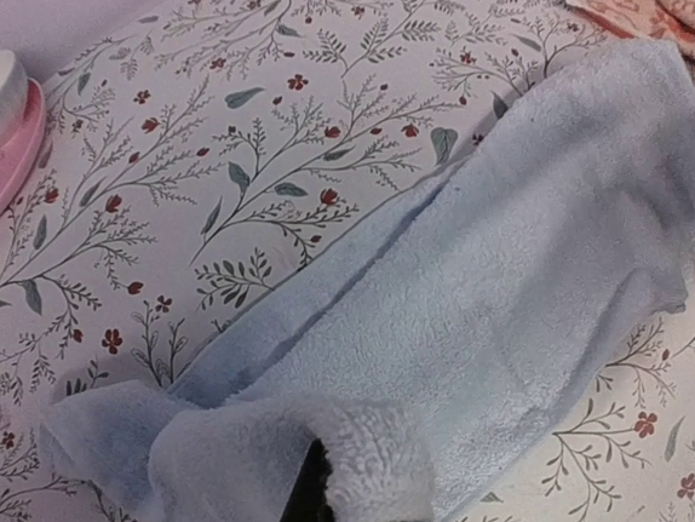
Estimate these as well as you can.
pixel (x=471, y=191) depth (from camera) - 23.9 centimetres
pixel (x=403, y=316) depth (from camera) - 22.9 centimetres
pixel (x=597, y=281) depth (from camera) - 23.3 centimetres
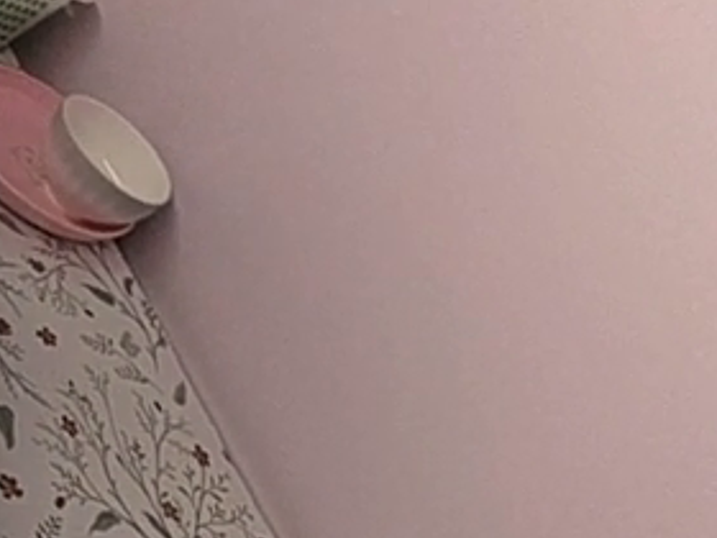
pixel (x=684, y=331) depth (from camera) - 55.4 centimetres
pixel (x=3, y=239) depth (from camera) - 59.7 centimetres
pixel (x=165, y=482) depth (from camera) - 56.9 centimetres
